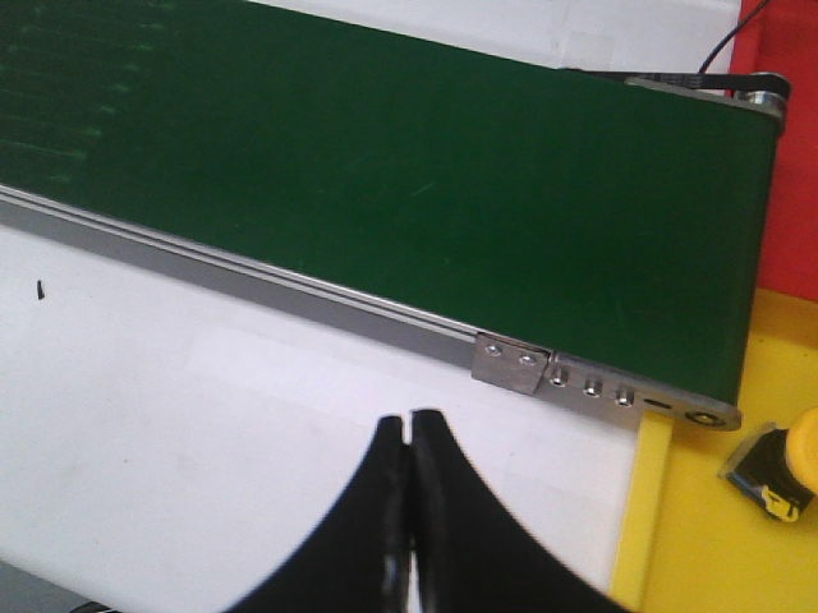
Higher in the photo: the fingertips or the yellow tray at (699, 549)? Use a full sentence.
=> In the photo, the fingertips appear higher than the yellow tray at (699, 549).
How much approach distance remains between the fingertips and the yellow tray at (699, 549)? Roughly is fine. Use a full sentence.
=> Along the gripper's pointing direction, the yellow tray at (699, 549) lies ahead of the fingertips by 0.14 m.
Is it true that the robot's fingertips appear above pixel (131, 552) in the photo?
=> Yes.
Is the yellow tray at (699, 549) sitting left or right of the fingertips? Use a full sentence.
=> For alignment with the yellow tray at (699, 549), the direction of travel is right.
